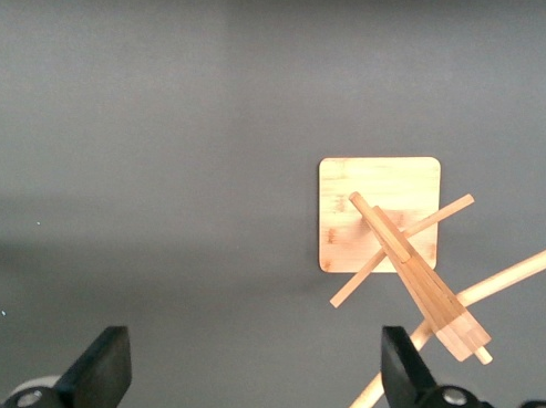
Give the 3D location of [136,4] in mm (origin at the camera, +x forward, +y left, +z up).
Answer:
(560, 182, 266)

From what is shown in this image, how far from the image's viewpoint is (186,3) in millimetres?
556

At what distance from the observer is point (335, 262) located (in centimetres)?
60.1

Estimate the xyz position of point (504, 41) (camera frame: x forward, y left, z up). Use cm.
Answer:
(53.9, -29.8, 21.0)

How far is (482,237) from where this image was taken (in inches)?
23.17

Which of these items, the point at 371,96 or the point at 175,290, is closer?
the point at 371,96

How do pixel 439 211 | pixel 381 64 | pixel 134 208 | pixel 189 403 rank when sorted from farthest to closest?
pixel 189 403 → pixel 134 208 → pixel 381 64 → pixel 439 211

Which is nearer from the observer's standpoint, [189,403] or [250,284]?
[250,284]

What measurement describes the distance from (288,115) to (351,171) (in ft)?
0.373

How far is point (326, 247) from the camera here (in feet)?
1.958

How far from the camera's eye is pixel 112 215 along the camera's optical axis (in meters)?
0.617

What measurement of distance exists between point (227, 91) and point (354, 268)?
11.80 inches

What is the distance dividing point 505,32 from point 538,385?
19.67 inches

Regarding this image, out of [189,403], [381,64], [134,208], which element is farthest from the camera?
[189,403]

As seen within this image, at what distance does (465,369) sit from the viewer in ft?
2.053

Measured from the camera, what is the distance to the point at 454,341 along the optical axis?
261 millimetres

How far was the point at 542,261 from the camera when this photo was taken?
0.849ft

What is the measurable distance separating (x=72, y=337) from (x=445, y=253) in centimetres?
56.5

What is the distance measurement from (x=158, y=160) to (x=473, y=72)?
0.438m

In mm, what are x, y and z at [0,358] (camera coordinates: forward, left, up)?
(672, 424, -241)

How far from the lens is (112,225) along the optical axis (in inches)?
24.39

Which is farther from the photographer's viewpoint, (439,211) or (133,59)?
(133,59)

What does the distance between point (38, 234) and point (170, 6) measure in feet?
1.244
